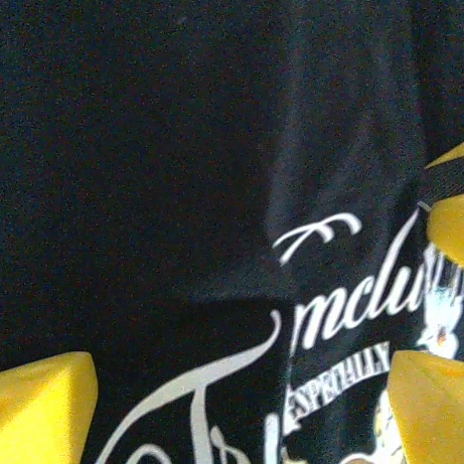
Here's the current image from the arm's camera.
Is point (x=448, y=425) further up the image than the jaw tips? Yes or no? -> No.
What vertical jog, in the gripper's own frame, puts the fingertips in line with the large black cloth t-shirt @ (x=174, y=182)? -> It's 1.3 in up.
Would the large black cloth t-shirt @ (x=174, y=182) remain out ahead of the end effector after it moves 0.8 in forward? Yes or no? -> yes
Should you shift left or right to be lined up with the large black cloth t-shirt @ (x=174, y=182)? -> That's left.
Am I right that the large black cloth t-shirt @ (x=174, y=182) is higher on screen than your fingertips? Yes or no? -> Yes.
